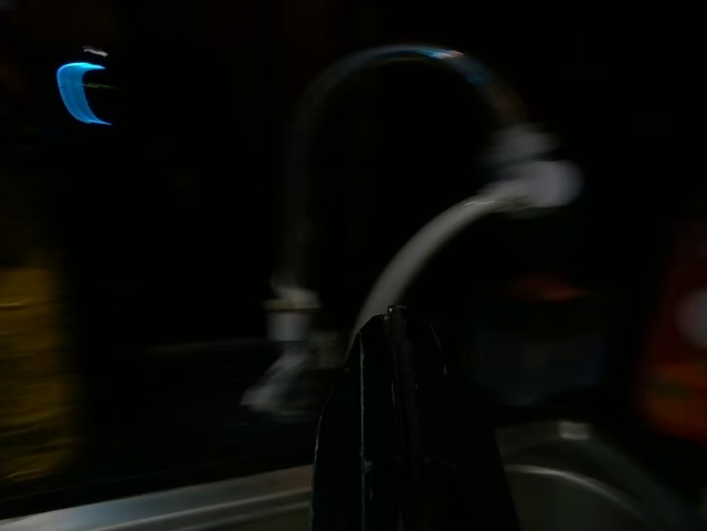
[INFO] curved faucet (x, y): column 424, row 242
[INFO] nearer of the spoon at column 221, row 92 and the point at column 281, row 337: No spoon in this image
